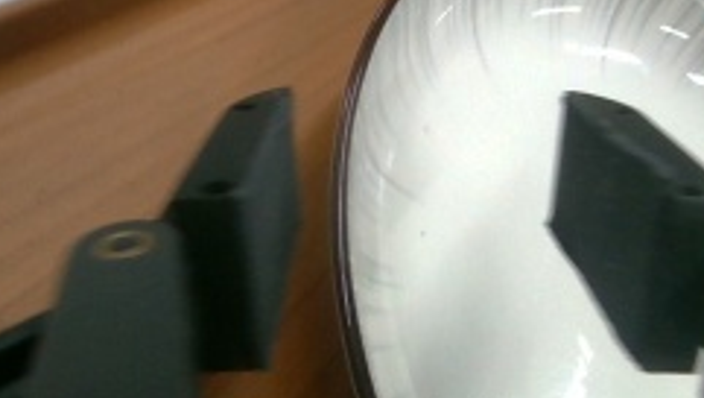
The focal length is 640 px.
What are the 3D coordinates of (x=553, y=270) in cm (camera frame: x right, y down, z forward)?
(4.9, 1.7, 15.3)

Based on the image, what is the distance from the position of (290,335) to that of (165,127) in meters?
0.05

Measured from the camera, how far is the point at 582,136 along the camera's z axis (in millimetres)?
98

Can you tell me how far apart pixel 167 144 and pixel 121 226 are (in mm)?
52

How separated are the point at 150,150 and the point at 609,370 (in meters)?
0.11

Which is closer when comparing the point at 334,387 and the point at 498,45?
the point at 334,387

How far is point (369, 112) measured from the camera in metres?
0.13

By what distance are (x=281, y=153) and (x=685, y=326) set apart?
0.06 metres

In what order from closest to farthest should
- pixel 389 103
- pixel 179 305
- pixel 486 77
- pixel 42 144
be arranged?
pixel 179 305 < pixel 42 144 < pixel 389 103 < pixel 486 77

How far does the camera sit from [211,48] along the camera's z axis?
139mm

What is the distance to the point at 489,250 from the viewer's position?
0.15 m

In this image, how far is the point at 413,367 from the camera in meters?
0.13

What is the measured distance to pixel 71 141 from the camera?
0.12 meters

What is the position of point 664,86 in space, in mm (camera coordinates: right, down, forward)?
(96, -35, 188)

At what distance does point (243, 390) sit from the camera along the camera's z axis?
11.7 cm

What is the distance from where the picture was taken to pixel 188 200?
7.7 cm

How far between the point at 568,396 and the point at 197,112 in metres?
0.10

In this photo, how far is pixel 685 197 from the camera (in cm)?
7.5

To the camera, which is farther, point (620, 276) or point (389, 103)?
point (389, 103)

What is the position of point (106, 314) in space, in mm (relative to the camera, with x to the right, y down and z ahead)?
(-24, 11, 65)

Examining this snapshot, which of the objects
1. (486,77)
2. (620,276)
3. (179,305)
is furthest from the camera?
(486,77)
